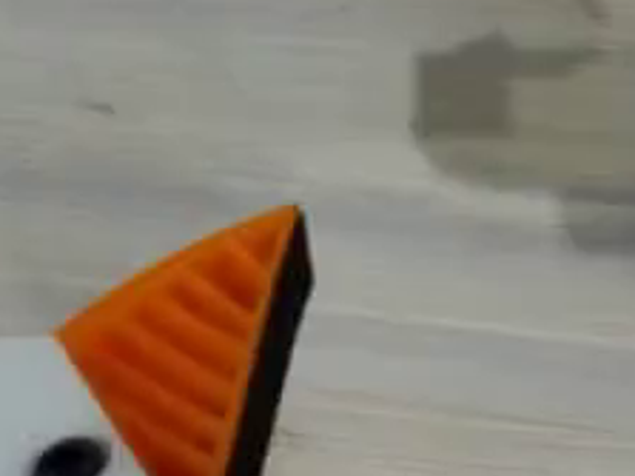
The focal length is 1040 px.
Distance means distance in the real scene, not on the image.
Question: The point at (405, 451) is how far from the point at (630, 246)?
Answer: 124 millimeters

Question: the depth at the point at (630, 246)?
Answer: 370 millimeters

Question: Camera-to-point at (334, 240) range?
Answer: 396 millimeters

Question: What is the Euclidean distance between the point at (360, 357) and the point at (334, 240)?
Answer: 49 millimeters

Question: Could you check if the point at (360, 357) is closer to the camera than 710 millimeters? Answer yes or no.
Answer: Yes

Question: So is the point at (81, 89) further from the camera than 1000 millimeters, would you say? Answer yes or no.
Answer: No

